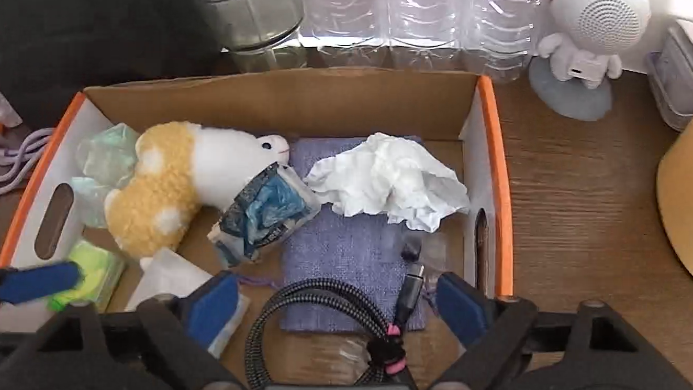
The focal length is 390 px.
Toward the crumpled tissue, the purple cloth pouch must move in the image in this vertical direction: up.
If the robot picked up the crumpled tissue, it would carry it to the blue wrapper by moving it to the left in the frame.
In camera directions, the blue wrapper seen at (269,212) must be moved to the purple cloth pouch seen at (347,253) by 1.7 inches right, 1.0 inches down and 0.6 inches forward.
